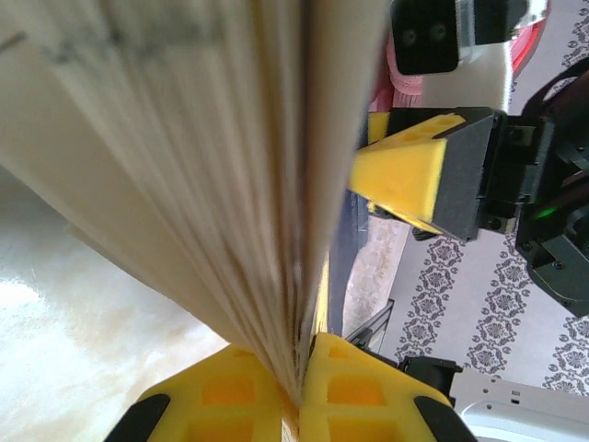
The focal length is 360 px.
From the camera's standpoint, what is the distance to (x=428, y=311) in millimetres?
771

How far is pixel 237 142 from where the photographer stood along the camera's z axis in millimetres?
61

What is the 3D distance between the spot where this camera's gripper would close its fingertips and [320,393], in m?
0.029

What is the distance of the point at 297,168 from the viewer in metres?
0.065

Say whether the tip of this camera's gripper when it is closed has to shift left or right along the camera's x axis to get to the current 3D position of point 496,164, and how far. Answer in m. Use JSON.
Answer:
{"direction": "right", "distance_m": 0.104}

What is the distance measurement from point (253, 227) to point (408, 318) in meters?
0.798

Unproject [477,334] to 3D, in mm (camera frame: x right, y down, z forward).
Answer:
(384, 225, 730)

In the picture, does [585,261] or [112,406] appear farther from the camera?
[585,261]

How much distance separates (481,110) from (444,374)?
388mm

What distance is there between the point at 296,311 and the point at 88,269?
0.269 feet

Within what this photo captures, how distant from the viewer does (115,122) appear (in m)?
0.062

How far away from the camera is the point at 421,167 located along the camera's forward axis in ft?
0.478

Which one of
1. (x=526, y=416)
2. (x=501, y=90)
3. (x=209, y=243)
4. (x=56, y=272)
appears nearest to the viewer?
(x=209, y=243)

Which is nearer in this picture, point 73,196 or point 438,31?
point 73,196

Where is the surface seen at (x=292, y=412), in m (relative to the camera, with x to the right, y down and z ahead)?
(0.001, 0.036, 0.070)

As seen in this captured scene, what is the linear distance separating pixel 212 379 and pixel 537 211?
9.97 inches

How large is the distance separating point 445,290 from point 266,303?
30.61 inches

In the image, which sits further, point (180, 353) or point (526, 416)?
point (526, 416)

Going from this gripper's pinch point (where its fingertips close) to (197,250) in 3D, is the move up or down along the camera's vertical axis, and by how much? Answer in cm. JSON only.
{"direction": "up", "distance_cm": 2.9}

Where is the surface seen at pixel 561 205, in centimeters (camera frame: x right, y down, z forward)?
(17.6, -1.2, 23.1)

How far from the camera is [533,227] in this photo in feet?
0.795

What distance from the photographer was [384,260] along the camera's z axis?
0.566m

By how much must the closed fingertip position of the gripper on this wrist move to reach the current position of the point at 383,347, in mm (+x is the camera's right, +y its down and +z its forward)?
(212, 242, 715)

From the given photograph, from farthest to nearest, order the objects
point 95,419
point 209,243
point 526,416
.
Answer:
point 526,416 → point 95,419 → point 209,243

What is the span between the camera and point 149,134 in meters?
0.062

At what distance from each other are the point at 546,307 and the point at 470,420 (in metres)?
0.405

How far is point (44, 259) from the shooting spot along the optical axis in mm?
103
